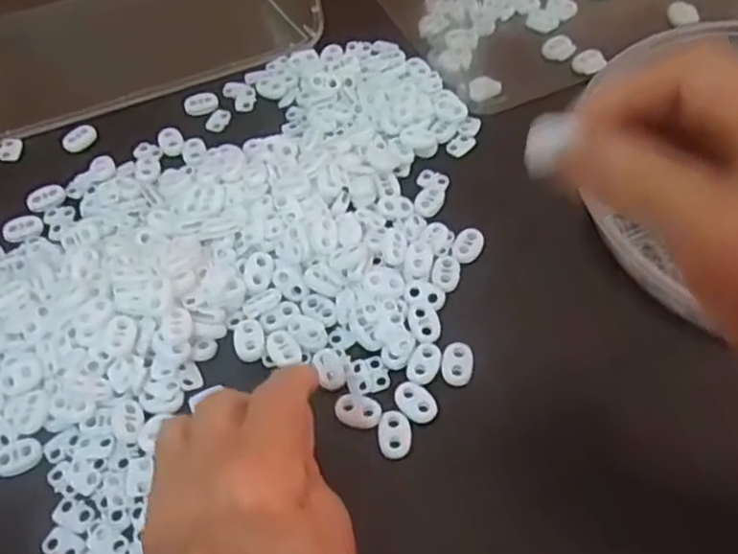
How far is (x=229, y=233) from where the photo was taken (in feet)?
1.249

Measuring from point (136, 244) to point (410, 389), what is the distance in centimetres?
17.0

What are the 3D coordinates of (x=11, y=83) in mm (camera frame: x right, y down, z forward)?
(-286, -154, 546)

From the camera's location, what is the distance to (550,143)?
0.772ft

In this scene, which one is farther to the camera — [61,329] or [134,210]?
[134,210]

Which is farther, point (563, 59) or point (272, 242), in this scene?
point (563, 59)

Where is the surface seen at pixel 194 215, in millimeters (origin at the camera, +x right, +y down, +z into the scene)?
(-100, -35, 389)

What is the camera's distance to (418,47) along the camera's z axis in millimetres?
488

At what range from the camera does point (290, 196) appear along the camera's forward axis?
15.22 inches

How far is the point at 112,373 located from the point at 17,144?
0.211 meters

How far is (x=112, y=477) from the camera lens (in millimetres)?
319

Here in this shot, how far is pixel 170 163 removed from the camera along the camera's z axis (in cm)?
43.6

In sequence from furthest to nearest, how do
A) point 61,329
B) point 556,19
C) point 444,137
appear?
point 556,19, point 444,137, point 61,329

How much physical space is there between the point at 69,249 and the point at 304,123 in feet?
0.540

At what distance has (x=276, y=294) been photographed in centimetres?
36.9

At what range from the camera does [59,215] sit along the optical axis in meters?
0.417

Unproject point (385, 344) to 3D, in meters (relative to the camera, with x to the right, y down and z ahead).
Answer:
(0.009, 0.034, 0.347)

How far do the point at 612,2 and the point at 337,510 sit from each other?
43.7 centimetres

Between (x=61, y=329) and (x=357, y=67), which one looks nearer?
(x=61, y=329)

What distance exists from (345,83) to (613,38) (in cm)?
19.2

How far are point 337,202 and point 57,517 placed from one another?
214 millimetres

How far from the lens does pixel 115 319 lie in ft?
1.137

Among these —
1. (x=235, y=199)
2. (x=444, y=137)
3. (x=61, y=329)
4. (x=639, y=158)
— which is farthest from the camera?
(x=444, y=137)
